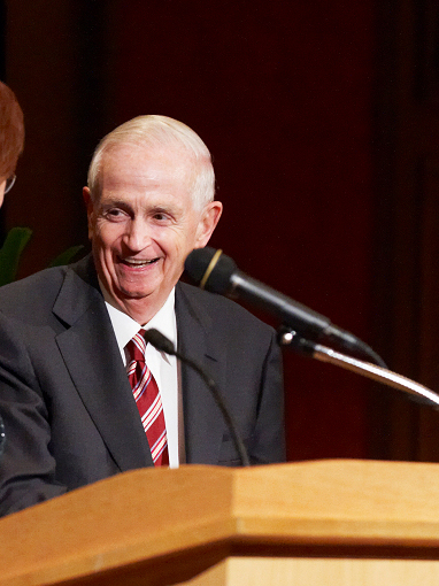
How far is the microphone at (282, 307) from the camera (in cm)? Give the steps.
Edges: (184, 260), (383, 360)
Physical size across the line of sight ≈ 21.4 cm
Size in the image = √((383 − 184)² + (360 − 260)²) = 223 px
Focal length ≈ 6380 px
Depth = focal length × physical size ÷ size in the image = 6380 × 21.4 ÷ 223 = 612.3 cm
